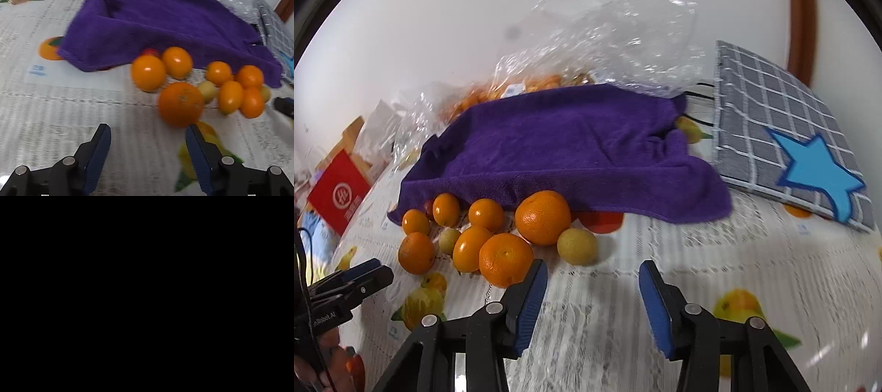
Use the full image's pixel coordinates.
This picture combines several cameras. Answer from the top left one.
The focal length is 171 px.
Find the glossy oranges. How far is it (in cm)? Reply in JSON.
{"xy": [148, 73], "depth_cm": 14.8}
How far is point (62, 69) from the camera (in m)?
0.149
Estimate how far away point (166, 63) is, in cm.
18.1
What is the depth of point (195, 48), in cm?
19.4
